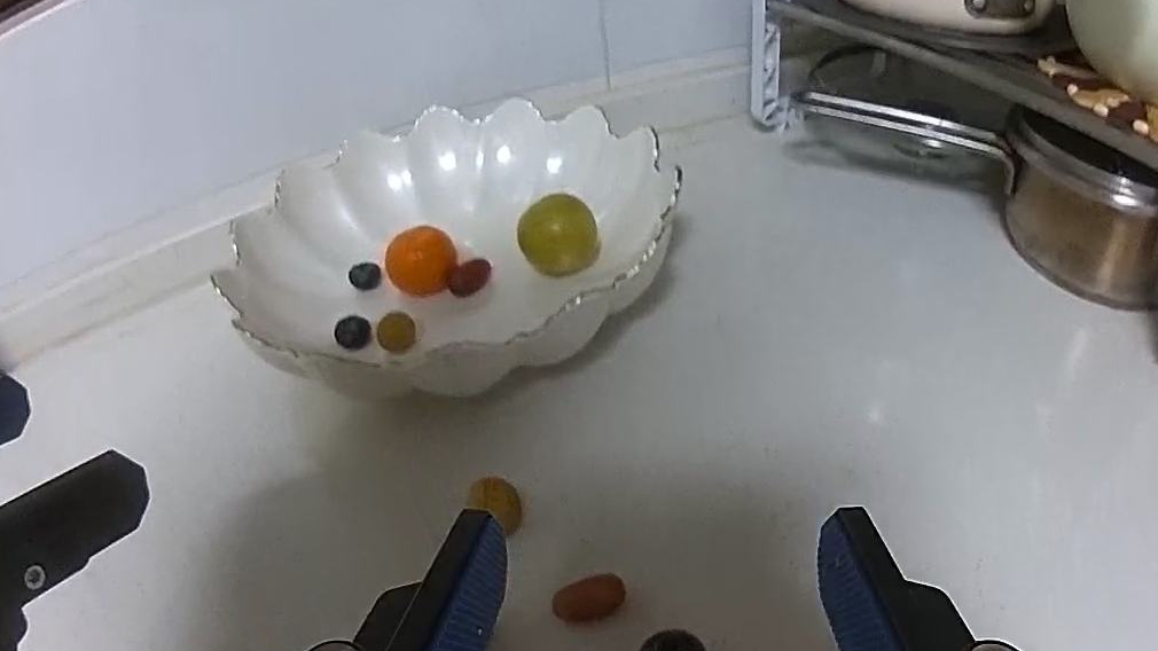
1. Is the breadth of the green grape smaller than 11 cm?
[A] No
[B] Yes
B
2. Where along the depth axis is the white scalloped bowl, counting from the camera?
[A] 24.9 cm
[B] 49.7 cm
B
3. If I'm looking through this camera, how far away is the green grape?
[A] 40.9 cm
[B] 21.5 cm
A
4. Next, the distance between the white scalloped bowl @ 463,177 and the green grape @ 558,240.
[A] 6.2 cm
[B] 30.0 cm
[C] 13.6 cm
C
